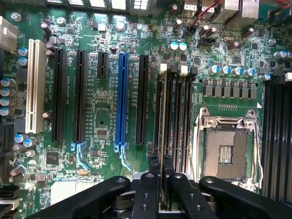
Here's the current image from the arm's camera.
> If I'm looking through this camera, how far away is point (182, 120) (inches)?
7.5 inches.
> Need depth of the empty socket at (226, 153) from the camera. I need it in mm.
197 millimetres.
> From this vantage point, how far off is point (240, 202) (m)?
0.084 metres.
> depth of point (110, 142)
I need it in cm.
18.6 centimetres.
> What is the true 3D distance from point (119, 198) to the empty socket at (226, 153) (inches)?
5.7 inches.
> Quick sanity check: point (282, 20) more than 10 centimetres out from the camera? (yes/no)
Yes.
